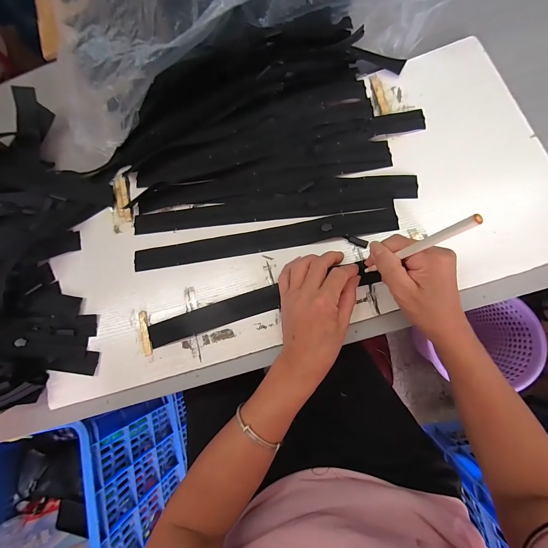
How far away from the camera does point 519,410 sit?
0.285 meters

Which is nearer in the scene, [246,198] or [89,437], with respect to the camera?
[246,198]

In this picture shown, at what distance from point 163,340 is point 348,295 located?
9.60 inches

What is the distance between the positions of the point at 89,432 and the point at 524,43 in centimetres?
90.4

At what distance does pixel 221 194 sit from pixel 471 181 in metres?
0.319

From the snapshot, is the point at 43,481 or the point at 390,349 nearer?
the point at 43,481

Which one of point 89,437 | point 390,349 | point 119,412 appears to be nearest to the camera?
point 89,437

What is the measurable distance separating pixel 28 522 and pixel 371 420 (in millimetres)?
810

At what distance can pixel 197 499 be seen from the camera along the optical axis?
28.0 cm

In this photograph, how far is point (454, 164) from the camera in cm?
34.6

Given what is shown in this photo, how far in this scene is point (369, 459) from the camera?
1.455ft

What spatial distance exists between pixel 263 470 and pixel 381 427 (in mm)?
240

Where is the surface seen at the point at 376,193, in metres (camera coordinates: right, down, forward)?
(0.130, -0.102, 0.352)

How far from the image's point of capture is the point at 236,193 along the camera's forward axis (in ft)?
1.254

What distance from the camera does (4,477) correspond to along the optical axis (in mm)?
671

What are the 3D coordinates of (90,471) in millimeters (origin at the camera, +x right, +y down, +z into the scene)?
(-330, 354, 497)

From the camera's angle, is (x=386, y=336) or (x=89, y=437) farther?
(x=386, y=336)

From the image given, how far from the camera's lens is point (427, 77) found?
37.0 cm

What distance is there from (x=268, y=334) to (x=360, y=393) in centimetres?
24.4

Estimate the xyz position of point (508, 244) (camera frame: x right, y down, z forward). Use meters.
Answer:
(0.273, -0.035, 0.322)

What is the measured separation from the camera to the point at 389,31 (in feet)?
1.208

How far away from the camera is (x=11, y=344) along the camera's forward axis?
363mm

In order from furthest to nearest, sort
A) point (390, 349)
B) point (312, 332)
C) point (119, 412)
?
point (390, 349) → point (119, 412) → point (312, 332)
